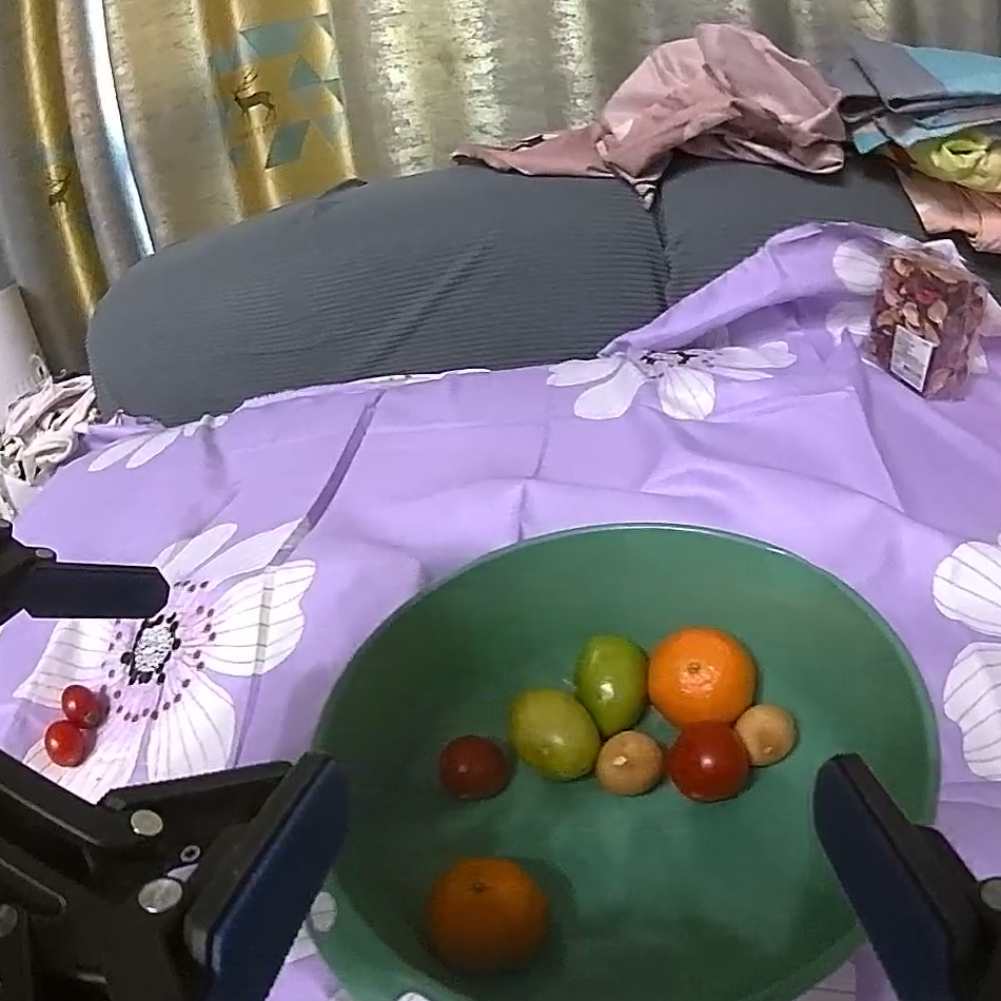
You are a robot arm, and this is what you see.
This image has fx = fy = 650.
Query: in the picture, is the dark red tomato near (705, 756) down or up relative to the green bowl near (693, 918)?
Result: up
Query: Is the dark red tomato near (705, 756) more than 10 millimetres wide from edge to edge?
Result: yes
